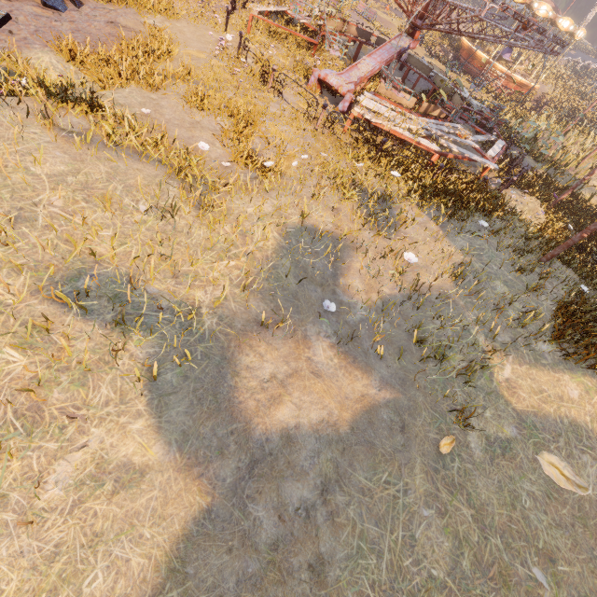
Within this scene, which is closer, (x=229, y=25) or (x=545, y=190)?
(x=229, y=25)

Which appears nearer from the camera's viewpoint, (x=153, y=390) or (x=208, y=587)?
(x=208, y=587)

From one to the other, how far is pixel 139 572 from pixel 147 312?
2.55 metres

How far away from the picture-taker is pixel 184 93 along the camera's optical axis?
7.67 meters

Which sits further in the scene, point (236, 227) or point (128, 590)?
point (236, 227)

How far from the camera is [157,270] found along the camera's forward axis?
4.15 meters

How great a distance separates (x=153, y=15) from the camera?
9.55m

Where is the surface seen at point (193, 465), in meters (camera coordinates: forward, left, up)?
(3.06, 1.08, -1.71)

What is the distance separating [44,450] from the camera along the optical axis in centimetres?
265

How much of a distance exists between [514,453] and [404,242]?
4.52m

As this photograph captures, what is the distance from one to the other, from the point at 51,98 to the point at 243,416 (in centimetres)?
618

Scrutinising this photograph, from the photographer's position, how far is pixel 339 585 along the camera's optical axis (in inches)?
113

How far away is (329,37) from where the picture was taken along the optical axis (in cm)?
933

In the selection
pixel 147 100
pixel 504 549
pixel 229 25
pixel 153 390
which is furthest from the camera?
pixel 229 25

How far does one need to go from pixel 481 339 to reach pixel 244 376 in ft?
15.1

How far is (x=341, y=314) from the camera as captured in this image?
527 cm

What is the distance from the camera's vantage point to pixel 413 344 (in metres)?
5.30

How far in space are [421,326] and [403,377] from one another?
115 centimetres

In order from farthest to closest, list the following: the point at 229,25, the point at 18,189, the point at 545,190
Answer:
the point at 545,190 → the point at 229,25 → the point at 18,189

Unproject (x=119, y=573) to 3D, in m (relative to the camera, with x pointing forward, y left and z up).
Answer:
(2.40, 1.44, -2.21)

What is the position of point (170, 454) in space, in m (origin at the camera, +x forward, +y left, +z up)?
(3.03, 1.30, -1.59)

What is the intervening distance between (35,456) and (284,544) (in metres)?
2.41

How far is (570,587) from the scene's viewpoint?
3535 mm
